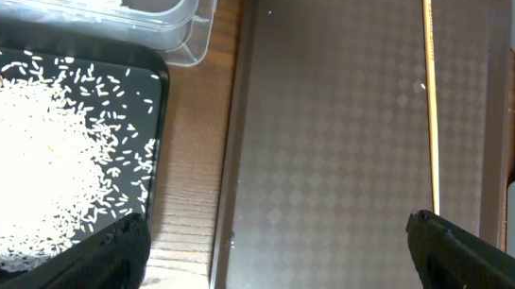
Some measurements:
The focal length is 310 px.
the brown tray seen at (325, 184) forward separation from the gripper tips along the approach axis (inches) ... 6.5
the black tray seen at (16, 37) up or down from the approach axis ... up
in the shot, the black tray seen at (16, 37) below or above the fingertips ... above
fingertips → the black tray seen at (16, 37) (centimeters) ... 25.4
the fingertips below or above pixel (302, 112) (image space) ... below
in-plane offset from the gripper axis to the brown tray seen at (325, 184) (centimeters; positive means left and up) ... -4.7, -11.3
